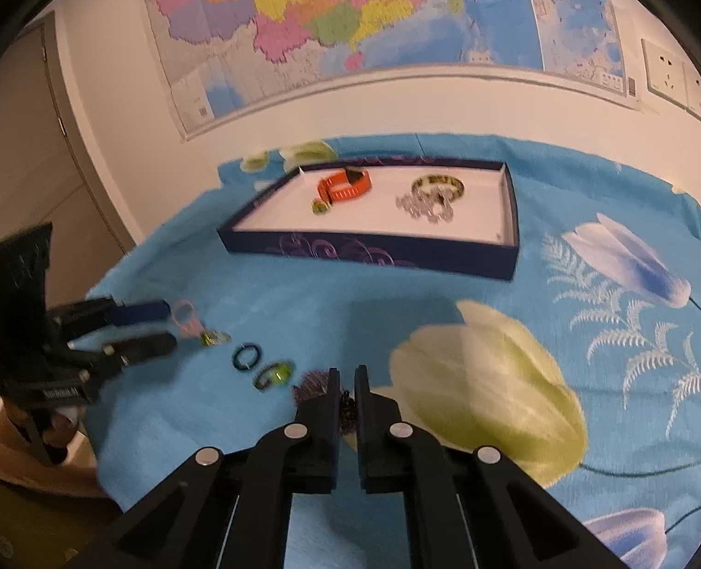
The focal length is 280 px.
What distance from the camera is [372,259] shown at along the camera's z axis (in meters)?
0.23

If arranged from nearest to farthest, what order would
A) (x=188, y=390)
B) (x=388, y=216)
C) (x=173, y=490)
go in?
(x=173, y=490)
(x=188, y=390)
(x=388, y=216)

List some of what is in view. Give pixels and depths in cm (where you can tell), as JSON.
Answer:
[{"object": "door", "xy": [29, 149]}, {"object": "dark blue box", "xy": [370, 255], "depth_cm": 22.9}, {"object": "purple bracelet", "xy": [310, 386]}]

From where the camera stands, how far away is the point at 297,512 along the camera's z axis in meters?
0.10

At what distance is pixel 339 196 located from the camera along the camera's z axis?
0.33 meters

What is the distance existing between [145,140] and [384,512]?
3.456 feet

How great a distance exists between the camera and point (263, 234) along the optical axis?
0.865 ft

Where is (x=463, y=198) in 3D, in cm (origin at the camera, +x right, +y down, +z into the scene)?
(12.5, -9.8, 28.9)

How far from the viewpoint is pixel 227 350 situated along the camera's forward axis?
197 millimetres

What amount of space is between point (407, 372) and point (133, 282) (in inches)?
15.69

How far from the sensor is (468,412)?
0.414 feet

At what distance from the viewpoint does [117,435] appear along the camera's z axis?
0.15 metres

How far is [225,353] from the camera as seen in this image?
0.20m

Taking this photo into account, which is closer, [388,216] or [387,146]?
[388,216]

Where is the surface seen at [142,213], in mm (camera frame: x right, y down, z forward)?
(-925, -338, 988)

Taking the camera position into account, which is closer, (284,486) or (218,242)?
(284,486)

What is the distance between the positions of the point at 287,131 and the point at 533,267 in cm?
48.3

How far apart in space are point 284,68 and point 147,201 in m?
0.86
